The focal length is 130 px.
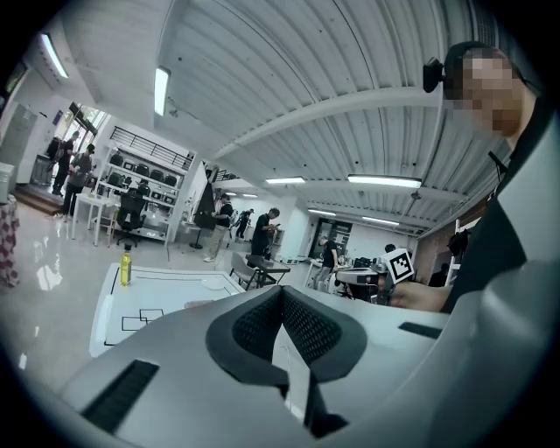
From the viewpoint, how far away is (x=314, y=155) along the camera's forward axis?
8.782 ft

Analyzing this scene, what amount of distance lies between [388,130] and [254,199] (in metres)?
5.684

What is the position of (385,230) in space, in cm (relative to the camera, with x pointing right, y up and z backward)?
(443.0, -32.9, -479.0)

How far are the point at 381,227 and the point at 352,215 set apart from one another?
1.514m

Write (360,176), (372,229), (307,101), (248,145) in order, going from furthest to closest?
(372,229)
(248,145)
(360,176)
(307,101)

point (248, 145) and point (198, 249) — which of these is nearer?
point (248, 145)

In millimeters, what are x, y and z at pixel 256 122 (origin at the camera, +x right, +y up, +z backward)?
(-463, 1874, -2106)

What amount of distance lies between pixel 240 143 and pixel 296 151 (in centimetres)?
125.6

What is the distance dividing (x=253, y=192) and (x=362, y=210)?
481.1 centimetres

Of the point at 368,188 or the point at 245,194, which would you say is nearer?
the point at 368,188

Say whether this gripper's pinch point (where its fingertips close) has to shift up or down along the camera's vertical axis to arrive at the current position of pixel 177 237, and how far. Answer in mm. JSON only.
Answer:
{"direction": "down", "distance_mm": 422}

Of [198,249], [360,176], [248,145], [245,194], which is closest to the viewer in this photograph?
[360,176]

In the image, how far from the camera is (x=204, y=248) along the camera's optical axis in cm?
384.2

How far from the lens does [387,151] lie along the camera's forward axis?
5.711ft

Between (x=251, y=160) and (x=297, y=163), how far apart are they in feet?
4.761

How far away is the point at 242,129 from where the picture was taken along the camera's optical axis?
93.06 inches

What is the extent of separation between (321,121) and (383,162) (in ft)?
4.662

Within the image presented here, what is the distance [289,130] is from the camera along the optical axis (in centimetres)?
214.8

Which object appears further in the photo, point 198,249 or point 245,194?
point 245,194

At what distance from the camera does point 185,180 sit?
324.1 cm

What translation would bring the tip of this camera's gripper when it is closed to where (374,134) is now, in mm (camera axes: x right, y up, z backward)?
(1413, 1405, -1429)

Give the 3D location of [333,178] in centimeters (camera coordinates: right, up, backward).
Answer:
(142.0, 122.2, -335.4)

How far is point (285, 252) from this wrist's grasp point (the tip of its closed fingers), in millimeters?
5346

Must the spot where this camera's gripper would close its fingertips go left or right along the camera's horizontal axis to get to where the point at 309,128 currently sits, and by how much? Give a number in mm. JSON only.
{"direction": "right", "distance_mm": 463}

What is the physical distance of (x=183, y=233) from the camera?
3852mm

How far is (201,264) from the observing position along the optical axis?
2.726 m

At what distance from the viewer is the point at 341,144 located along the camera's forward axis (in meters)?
2.071
